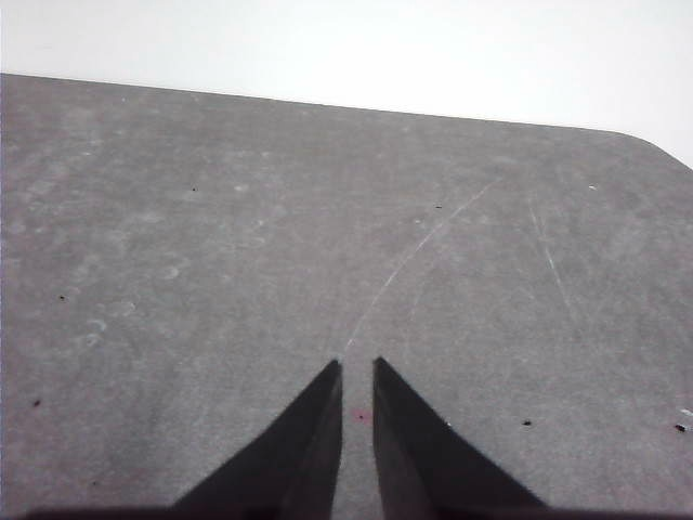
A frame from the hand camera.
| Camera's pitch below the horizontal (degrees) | 34 |
